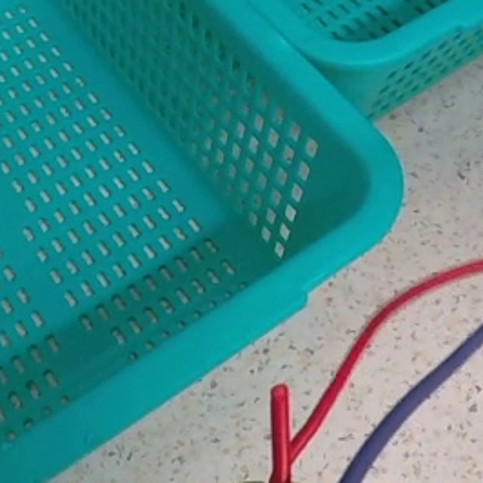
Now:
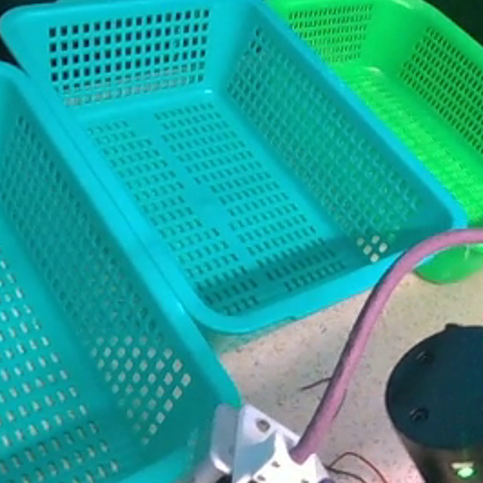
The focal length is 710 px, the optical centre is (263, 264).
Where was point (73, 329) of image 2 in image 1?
[165, 127]
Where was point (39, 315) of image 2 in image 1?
[120, 118]
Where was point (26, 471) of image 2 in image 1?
[133, 313]
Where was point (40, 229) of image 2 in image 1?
[96, 5]
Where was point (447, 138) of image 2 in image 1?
out of view
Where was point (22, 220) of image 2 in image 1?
[76, 3]
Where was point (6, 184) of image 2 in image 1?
out of view
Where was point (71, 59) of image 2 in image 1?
out of view
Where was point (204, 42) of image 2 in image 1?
out of view
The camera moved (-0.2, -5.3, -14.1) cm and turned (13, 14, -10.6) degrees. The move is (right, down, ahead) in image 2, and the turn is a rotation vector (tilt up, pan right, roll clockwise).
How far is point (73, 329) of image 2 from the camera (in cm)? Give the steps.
Same point in image 1: (165, 127)
Lens distortion: small
Without the rotation = (165, 127) rotated by (-13, -14, 10.6) degrees = (-4, 253)
Parallax in x = -4 − 73 = -77 px
Pixels from centre = -4 − 263 = -267 px
Depth = (focal length × move right − pixels from centre × move ahead) ÷ parallax = (710 × (-0.2) − (-267) × (-14.1)) ÷ (-77) = (-142 − 3764.7) ÷ (-77) = -3906.7 ÷ (-77) = 50.7 cm
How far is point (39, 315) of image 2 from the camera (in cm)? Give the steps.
Same point in image 1: (120, 118)
Lens distortion: small
Without the rotation = (120, 118) rotated by (-13, -14, 10.6) degrees = (-50, 234)
Parallax in x = -50 − 39 = -89 px
Pixels from centre = -50 − 263 = -313 px
Depth = (focal length × move right − pixels from centre × move ahead) ÷ parallax = (710 × (-0.2) − (-313) × (-14.1)) ÷ (-89) = (-142 − 4413.3) ÷ (-89) = -4555.3 ÷ (-89) = 51.2 cm
